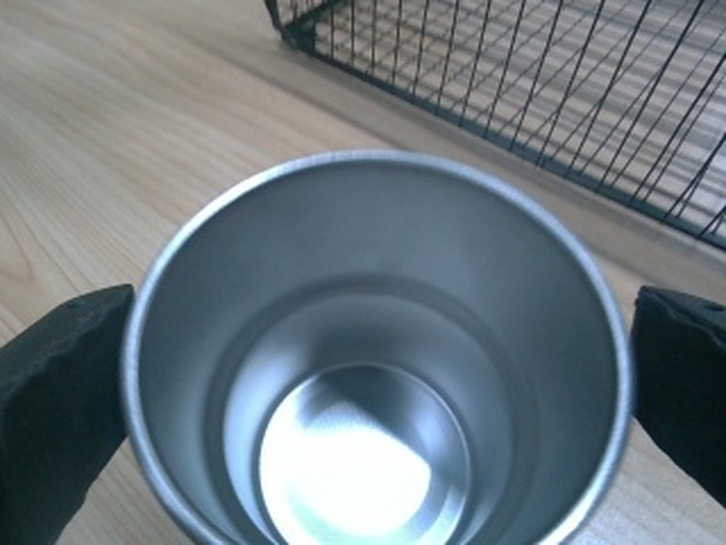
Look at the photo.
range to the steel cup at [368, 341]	11.2 cm
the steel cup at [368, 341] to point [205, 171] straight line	14.4 cm
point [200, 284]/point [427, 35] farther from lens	point [427, 35]
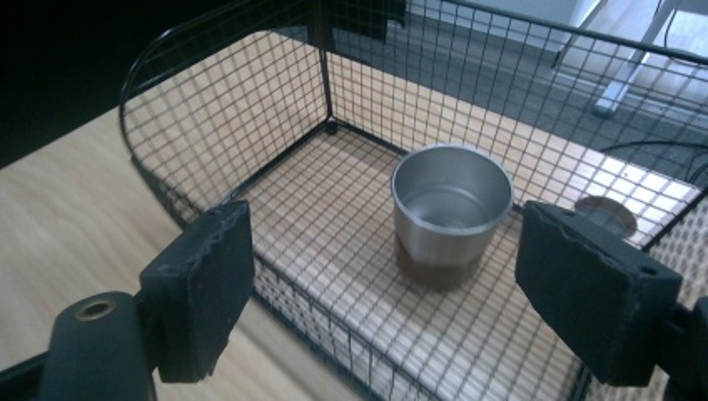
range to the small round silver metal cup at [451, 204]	29.2 cm
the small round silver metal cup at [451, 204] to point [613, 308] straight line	22.9 cm
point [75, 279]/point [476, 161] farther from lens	point [75, 279]
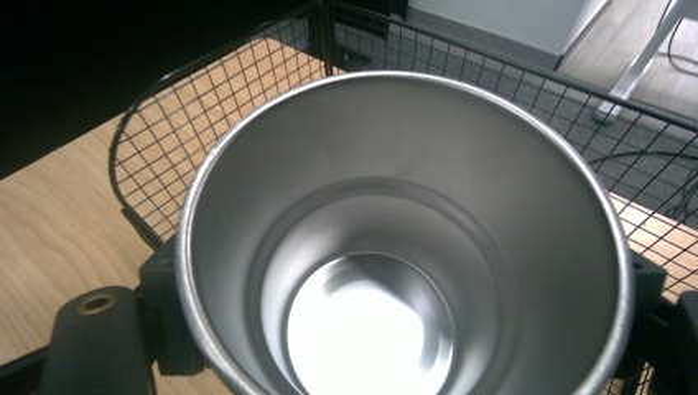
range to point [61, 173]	39.4 cm
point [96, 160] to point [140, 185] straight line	8.0 cm
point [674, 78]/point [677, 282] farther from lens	point [674, 78]
